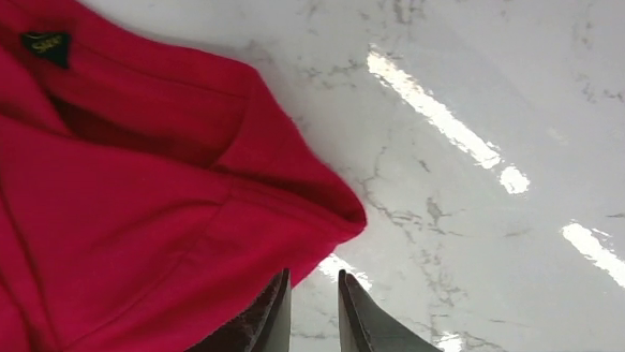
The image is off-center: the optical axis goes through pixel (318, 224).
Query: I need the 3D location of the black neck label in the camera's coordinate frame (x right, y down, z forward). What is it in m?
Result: [-0.100, -0.066, 0.154]
